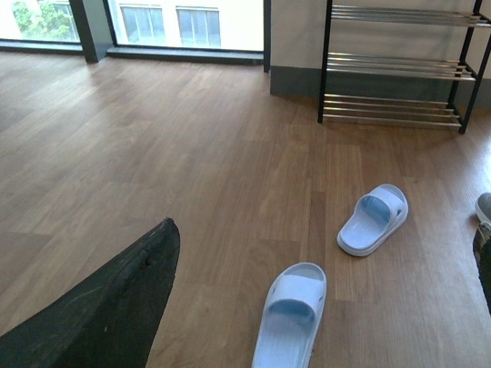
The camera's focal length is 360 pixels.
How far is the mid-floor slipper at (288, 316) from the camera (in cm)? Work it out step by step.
True span ≈ 9.2 cm
Opposite edges: (264, 311), (319, 323)
Span in the image = √((319 − 264)² + (323 − 311)²) = 56 px
Depth = focal length × true span / span in the image = 360 × 9.2 / 56 = 59.1 cm
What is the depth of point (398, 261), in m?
0.738
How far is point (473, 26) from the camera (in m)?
1.172
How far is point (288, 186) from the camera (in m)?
0.939
